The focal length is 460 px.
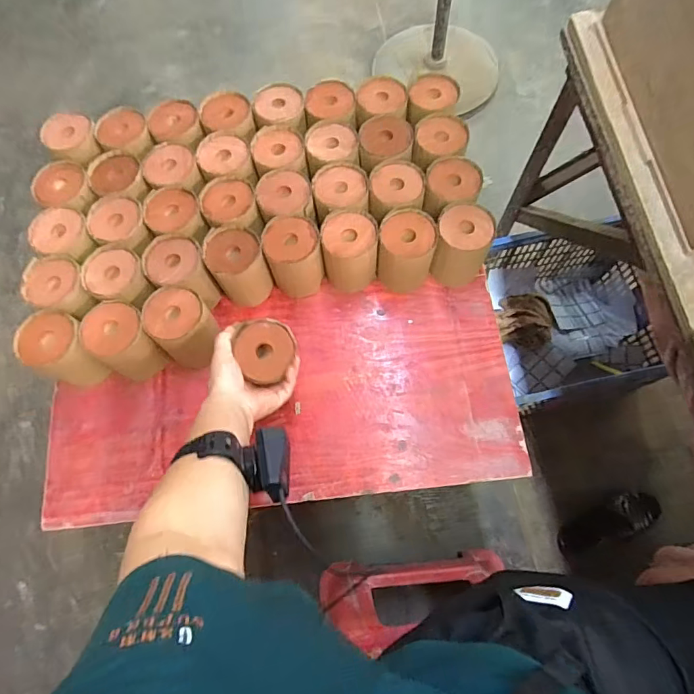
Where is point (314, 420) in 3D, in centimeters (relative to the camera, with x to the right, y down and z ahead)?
(-4.9, 11.2, 69.0)

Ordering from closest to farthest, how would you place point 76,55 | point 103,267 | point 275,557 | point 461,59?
point 103,267 → point 275,557 → point 461,59 → point 76,55

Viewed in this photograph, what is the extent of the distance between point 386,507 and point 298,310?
567mm

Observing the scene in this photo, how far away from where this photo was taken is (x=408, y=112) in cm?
75.1

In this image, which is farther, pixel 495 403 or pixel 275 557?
pixel 275 557

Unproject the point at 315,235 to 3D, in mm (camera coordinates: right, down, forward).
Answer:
(-45, -160, 656)

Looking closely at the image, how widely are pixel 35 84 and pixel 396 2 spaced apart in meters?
1.266

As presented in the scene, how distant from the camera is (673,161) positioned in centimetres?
47.0

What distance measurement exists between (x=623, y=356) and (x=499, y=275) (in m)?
0.328

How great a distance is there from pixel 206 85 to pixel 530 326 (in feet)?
4.253

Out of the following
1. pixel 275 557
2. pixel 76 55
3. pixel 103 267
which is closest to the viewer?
pixel 103 267

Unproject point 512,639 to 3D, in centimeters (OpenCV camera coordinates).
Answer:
(15.4, 27.1, 42.2)

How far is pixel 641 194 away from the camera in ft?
1.649

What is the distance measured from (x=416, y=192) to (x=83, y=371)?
1.793 feet

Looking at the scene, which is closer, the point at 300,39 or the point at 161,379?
the point at 161,379

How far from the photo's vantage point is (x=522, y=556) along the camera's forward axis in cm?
100.4

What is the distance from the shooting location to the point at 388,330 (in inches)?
28.55

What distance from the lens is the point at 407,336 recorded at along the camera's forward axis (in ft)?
2.371

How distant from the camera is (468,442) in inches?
26.08

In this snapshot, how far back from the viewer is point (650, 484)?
1030 mm

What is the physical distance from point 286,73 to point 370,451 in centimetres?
134.1

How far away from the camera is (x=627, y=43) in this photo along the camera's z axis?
51.0 cm

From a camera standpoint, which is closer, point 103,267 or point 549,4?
point 103,267
